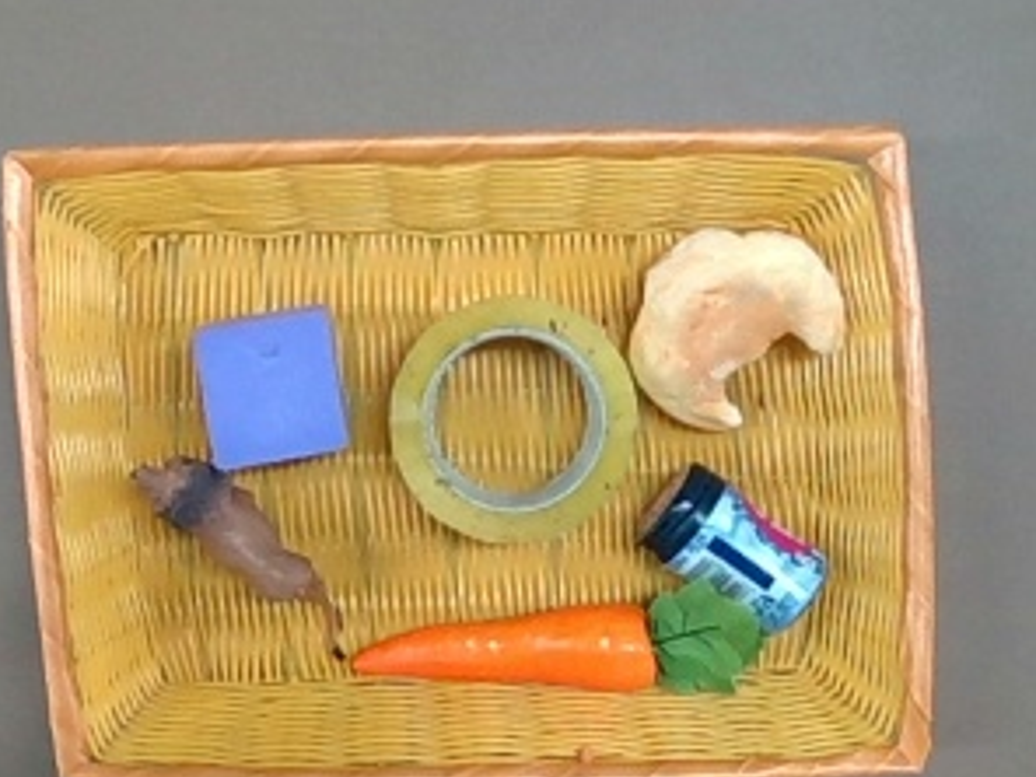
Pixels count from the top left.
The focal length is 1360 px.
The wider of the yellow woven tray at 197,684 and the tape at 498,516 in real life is the yellow woven tray.
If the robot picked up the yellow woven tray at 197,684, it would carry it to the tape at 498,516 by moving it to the right in the frame.
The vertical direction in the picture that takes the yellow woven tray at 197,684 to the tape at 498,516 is up.
